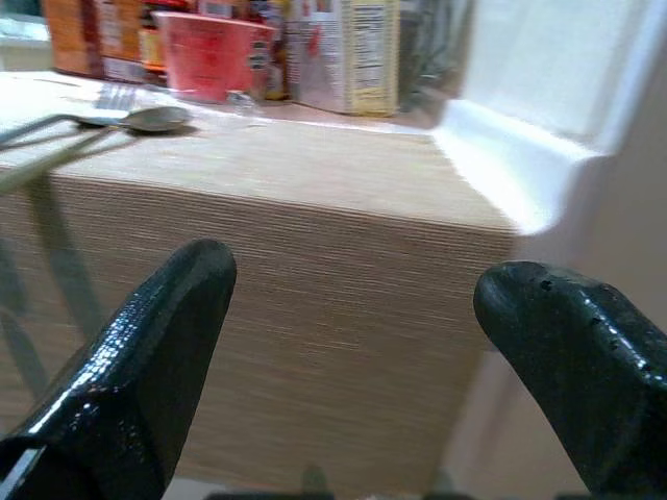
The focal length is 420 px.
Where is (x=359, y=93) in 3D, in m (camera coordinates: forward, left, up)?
(0.495, -0.027, 0.178)

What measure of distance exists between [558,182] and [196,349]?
0.152m

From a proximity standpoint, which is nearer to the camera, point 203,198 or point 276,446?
point 203,198

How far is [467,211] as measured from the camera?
18.7cm

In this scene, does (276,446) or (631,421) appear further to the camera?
(276,446)

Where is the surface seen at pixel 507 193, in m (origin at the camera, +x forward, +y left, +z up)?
(0.204, -0.082, 0.025)

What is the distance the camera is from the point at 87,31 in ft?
1.904

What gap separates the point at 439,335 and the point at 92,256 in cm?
16.6

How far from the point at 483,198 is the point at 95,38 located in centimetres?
60.9

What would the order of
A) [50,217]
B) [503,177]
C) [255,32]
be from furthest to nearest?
[255,32], [503,177], [50,217]

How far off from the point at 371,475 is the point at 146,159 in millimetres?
216

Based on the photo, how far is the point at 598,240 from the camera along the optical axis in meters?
0.165

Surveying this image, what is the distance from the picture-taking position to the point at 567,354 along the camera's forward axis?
7.5cm

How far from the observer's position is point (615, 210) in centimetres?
15.9

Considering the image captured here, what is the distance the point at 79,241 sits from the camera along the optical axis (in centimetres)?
19.5

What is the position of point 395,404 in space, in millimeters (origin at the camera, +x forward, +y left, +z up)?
(219, -31, -82)

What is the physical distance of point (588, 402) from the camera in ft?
0.231

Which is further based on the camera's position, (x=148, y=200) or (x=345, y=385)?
(x=345, y=385)

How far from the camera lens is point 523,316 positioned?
8.8cm

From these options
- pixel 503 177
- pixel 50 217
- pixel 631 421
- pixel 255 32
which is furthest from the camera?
pixel 255 32

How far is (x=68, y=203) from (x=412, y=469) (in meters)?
0.225

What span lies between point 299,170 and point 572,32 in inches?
5.66

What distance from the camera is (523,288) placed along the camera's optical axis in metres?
0.087
